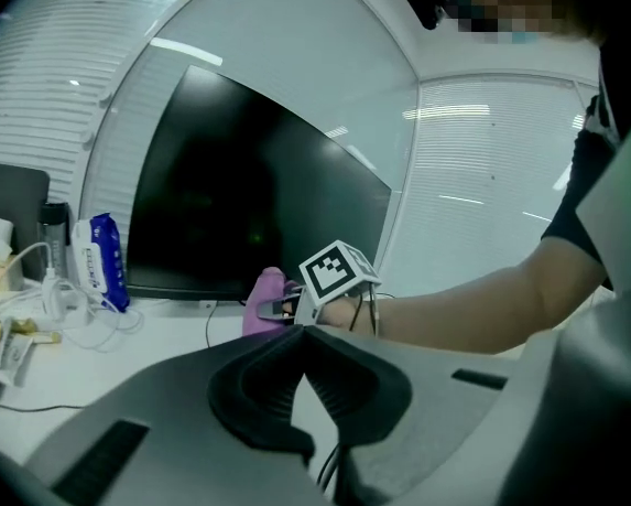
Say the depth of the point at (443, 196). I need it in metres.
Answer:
0.786 m
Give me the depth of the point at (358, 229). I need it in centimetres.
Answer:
45.2 cm
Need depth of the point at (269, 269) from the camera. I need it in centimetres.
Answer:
30.4 cm
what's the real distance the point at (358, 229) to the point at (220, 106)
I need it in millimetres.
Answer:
409 mm
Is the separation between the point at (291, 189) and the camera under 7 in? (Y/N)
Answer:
N
